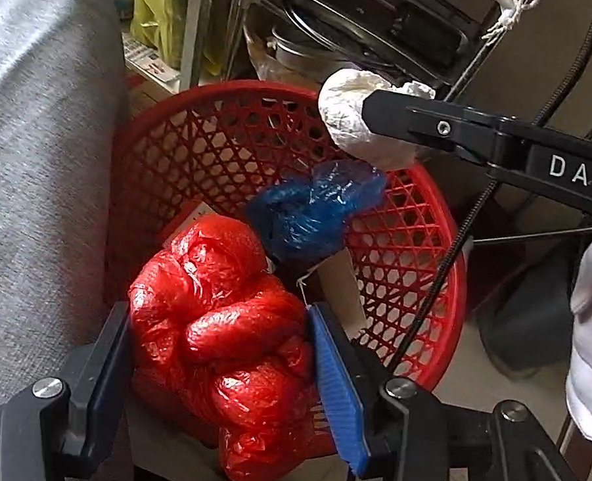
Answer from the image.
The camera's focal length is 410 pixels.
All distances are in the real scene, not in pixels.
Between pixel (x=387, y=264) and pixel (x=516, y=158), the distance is twenty centimetres.
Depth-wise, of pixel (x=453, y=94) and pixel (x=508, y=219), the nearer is pixel (x=453, y=94).
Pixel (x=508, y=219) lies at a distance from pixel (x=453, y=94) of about fifty-five centimetres.
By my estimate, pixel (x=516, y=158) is eleven centimetres from the camera.
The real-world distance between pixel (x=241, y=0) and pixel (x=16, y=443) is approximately fifty-nine centimetres.
